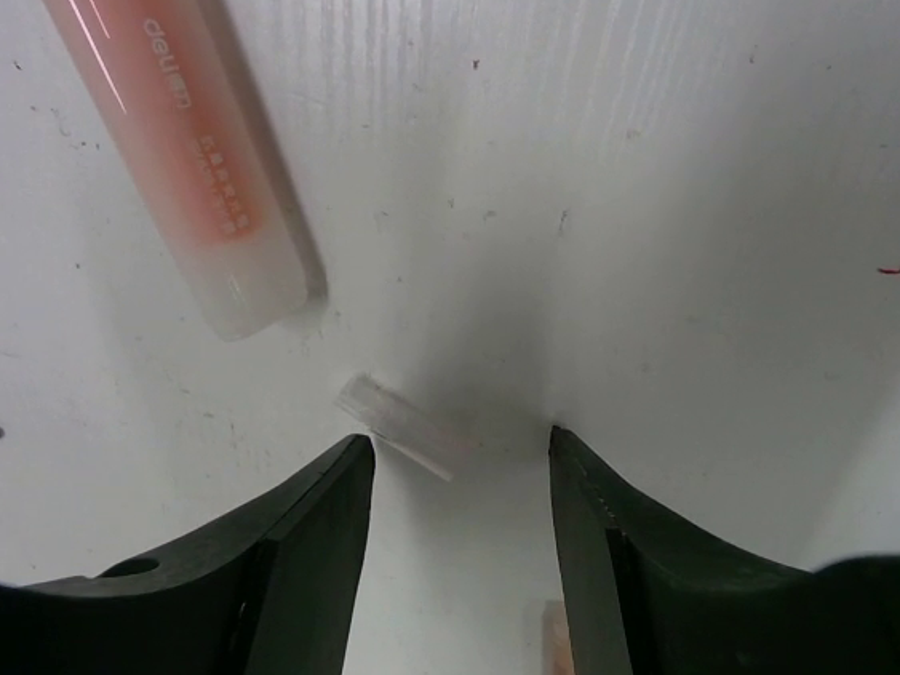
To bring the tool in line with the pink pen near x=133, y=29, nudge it left.
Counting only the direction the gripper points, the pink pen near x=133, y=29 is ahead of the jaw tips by 2cm.
